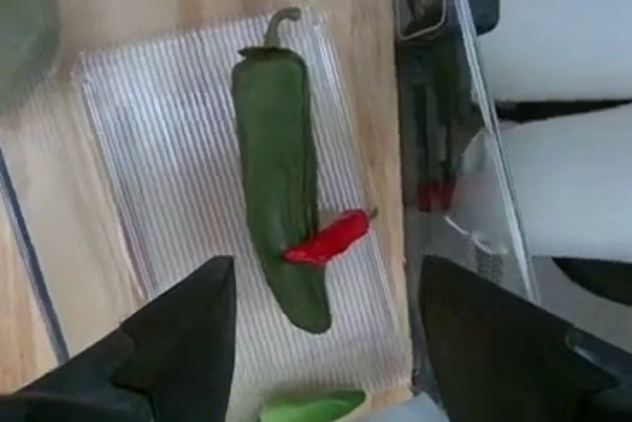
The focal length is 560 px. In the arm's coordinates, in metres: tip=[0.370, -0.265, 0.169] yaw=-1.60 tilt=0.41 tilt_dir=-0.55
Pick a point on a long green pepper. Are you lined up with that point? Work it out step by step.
Long green pepper: at (281, 183)
Going straight down, the gripper lands at: (227, 228)
Error right in the picture ≈ 0.019 m
Error up in the picture ≈ 0.022 m
Picture right, in the arm's axes = (cos(yaw), sin(yaw)) = (cos(-1.60), sin(-1.60)) = (-0.029, -1.000)
Picture up, in the arm's axes = (-sin(yaw), cos(yaw)) = (1.000, -0.029)
Move = error right * picture right + error up * picture up = 0.019 * (-0.029, -1.000) + 0.022 * (1.000, -0.029) = (0.021, -0.020) m
Target = tip + move = (0.370, -0.265) + (0.021, -0.020) = (0.391, -0.285) m
Distance to move = sqrt(0.021^2 + (-0.020)^2) = 0.029 m
Lined up (within 0.02 m)? 0.029 >= 0.02, so no
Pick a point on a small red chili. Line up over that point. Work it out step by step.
Small red chili: at (328, 238)
Going straight down, the gripper lands at: (227, 228)
Error right in the picture ≈ 0.041 m
Error up in the picture ≈ -0.003 m
Picture right, in the arm's axes = (cos(yaw), sin(yaw)) = (cos(-1.60), sin(-1.60)) = (-0.029, -1.000)
Picture up, in the arm's axes = (-sin(yaw), cos(yaw)) = (1.000, -0.029)
Move = error right * picture right + error up * picture up = 0.041 * (-0.029, -1.000) + (-0.003) * (1.000, -0.029) = (-0.004, -0.041) m
Target = tip + move = (0.370, -0.265) + (-0.004, -0.041) = (0.366, -0.306) m
Distance to move = sqrt((-0.004)^2 + (-0.041)^2) = 0.041 m
Already lined up (within 0.02 m)? 0.041 >= 0.02, so no
